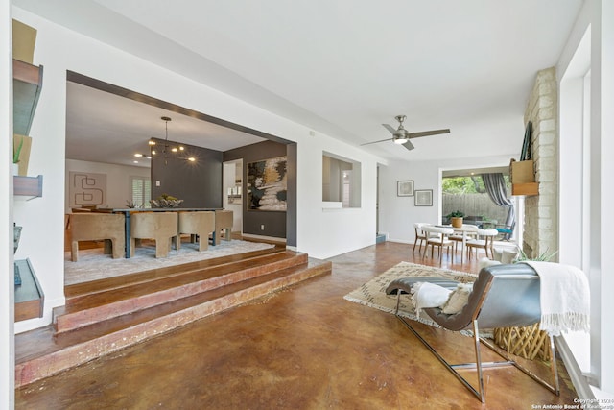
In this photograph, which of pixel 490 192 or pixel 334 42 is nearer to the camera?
pixel 334 42

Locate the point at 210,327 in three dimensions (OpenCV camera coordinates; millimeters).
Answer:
(-899, 1145, 2332)

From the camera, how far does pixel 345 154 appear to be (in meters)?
6.02

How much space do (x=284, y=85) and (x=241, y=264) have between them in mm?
2458

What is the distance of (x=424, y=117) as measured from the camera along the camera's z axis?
4.09 metres

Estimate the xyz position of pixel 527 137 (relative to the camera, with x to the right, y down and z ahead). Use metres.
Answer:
(2.67, -0.82, 3.04)

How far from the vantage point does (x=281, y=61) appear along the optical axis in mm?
2564

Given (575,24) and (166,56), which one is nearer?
(575,24)

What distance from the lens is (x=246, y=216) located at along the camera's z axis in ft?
21.3

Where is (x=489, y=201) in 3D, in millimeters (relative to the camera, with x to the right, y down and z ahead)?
(7140, -150, 9773)

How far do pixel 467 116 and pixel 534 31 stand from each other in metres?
2.12

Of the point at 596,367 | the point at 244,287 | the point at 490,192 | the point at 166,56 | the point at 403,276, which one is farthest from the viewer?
the point at 490,192

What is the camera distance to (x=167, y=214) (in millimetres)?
3715

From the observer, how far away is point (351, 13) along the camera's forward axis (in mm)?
1892

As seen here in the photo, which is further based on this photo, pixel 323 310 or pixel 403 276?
pixel 403 276

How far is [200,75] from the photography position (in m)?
2.92

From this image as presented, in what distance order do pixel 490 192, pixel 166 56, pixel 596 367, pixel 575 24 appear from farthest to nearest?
1. pixel 490 192
2. pixel 166 56
3. pixel 575 24
4. pixel 596 367

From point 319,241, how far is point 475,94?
11.5 feet

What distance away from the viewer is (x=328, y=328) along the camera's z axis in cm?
236

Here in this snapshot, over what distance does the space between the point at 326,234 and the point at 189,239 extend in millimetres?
3213

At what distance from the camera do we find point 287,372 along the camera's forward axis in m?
1.74

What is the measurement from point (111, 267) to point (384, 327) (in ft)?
10.9

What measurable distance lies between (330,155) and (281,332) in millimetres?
4301
